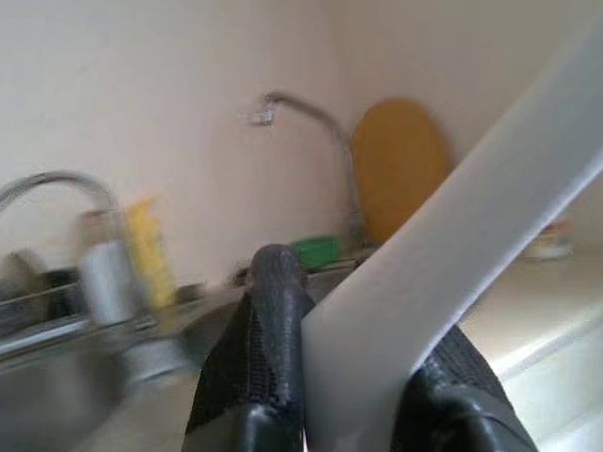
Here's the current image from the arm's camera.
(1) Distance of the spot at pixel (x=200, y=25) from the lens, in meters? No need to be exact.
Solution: I'd say 0.83 meters.
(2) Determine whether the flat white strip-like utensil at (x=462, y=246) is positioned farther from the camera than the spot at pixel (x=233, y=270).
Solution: no
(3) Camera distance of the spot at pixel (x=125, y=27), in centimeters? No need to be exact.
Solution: The spot at pixel (x=125, y=27) sits about 81 centimeters away.
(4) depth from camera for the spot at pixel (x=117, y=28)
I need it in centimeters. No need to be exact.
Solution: 80 centimeters from the camera.
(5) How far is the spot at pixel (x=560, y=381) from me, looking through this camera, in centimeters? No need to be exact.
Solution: The depth is 33 centimeters.
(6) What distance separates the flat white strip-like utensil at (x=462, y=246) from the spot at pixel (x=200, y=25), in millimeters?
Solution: approx 896 millimeters
